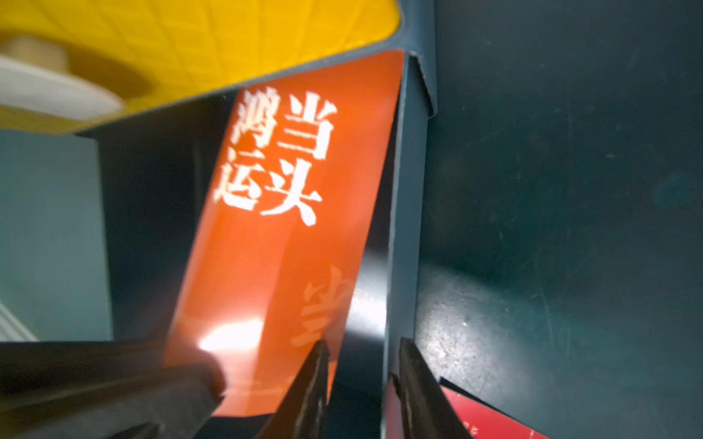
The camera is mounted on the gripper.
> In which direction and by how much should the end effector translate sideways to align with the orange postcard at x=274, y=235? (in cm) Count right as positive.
-3.0
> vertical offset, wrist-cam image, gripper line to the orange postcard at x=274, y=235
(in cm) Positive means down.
-4.3
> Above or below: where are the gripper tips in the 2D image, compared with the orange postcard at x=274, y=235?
below
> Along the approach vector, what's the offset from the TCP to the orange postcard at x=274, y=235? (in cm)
1.3
